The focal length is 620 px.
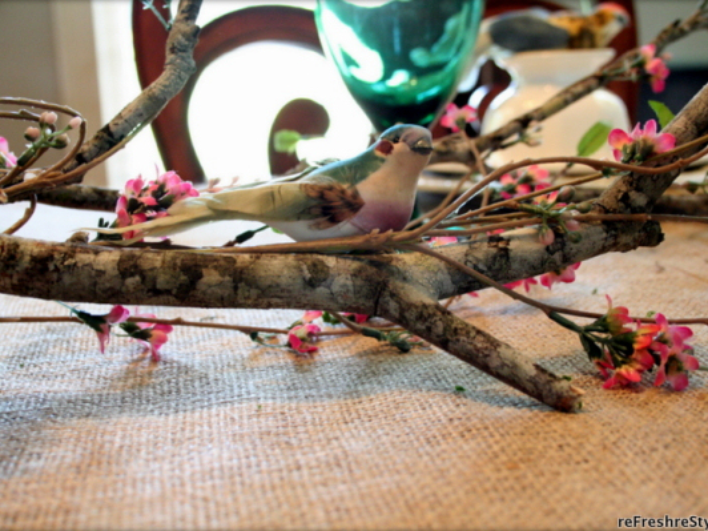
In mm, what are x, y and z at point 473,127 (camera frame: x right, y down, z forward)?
(248, -288, 1277)

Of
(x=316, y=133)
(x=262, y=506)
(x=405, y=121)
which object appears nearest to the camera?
(x=262, y=506)

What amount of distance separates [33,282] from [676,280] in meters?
0.52

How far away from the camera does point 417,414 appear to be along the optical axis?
302 mm

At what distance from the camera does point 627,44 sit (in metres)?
1.42

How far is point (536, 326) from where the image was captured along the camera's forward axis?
0.44 meters

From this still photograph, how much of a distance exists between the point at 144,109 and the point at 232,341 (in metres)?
0.16

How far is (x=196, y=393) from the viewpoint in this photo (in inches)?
13.2

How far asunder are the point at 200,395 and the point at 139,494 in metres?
0.10

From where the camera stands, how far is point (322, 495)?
236mm

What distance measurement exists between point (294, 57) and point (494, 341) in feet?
2.85

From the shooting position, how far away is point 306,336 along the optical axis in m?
0.40

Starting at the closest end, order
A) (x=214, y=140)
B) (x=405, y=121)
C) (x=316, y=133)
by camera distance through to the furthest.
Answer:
(x=405, y=121)
(x=316, y=133)
(x=214, y=140)

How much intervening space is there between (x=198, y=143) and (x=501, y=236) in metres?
0.69

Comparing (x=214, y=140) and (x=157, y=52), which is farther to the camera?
(x=214, y=140)

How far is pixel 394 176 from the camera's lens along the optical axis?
1.07 ft

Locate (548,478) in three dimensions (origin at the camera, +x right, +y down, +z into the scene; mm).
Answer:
(77, 84, 241)

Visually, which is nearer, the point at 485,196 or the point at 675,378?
the point at 675,378

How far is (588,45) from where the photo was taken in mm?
879

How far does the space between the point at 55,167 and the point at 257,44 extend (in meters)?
0.70

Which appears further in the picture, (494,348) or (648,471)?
(494,348)

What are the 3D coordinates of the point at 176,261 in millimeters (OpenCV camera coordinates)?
(-88, -2, 305)

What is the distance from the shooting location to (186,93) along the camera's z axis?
0.90m
